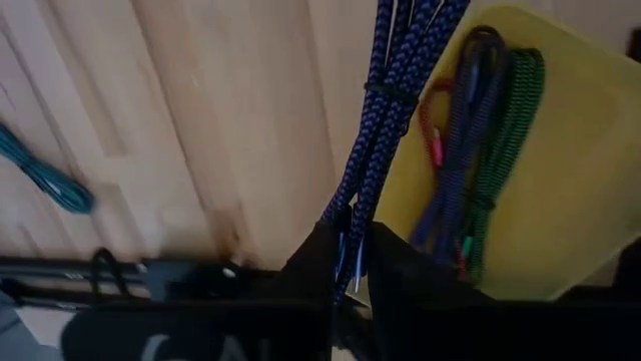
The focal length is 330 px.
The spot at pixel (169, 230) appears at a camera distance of 33.7 centimetres.
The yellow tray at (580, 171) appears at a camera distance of 22.1 centimetres.
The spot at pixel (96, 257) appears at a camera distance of 36.7 centimetres.
